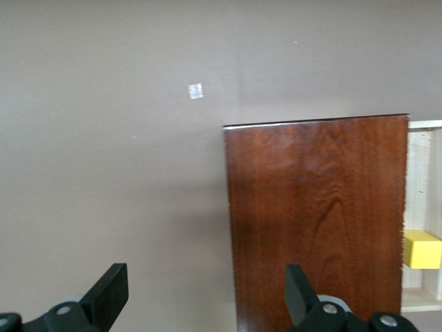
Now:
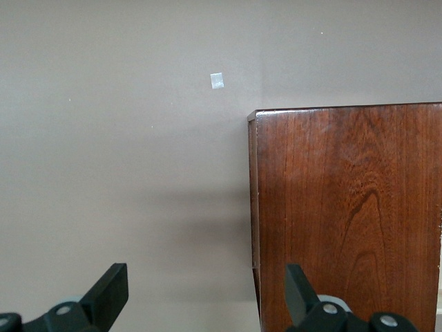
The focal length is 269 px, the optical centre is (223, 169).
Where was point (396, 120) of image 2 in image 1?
[357, 132]
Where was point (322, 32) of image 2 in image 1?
[296, 41]
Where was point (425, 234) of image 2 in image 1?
[389, 238]
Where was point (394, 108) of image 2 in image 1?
[355, 120]
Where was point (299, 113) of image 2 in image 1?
[264, 128]
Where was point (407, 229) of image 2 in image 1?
[372, 234]
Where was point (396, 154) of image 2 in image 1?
[359, 164]
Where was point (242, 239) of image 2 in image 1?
[225, 243]
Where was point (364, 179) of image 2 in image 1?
[329, 188]
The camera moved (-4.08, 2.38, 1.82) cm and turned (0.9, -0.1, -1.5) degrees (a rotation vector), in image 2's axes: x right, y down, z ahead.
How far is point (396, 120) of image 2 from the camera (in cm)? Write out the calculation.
Match in image 1: (357, 132)
Lens distortion: small
With the camera's turn undone = (357, 132) rotated by (-0.9, 0.1, 1.5) degrees = (358, 140)
Disparity in x = 358 - 396 = -38 px
Pixels from centre = 358 - 223 = 135 px
Depth = (focal length * move right - pixels from centre * move ahead) / disparity = (269 * (-4.08) - 135 * 1.82) / (-38) = (-1097.52 - 245.7) / (-38) = -1343.22 / (-38) = 35.3 cm
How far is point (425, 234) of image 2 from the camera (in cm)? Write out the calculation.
Match in image 1: (389, 238)
Lens distortion: small
With the camera's turn undone = (389, 238) rotated by (-0.9, 0.1, 1.5) degrees = (388, 247)
Disparity in x = 388 - 425 = -37 px
Pixels from centre = 388 - 223 = 165 px
Depth = (focal length * move right - pixels from centre * move ahead) / disparity = (269 * (-4.08) - 165 * 1.82) / (-37) = (-1097.52 - 300.3) / (-37) = -1397.82 / (-37) = 37.8 cm
